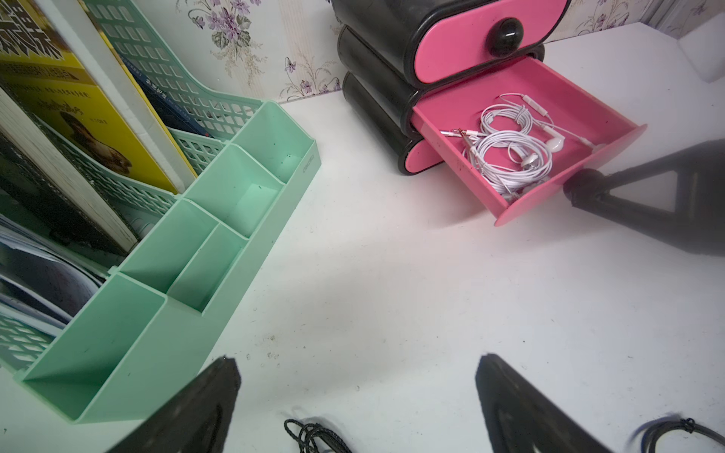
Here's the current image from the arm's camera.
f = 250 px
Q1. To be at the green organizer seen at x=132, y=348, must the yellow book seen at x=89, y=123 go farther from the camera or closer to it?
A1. closer

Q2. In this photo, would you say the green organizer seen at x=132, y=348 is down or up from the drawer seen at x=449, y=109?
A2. down

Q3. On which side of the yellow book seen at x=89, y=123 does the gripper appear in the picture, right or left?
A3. right

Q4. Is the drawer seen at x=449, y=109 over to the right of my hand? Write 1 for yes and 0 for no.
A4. 1

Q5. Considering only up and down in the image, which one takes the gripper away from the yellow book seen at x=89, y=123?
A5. down

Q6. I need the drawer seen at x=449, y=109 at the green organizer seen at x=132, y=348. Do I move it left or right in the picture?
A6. left

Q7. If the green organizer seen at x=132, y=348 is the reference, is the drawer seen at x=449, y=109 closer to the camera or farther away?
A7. farther

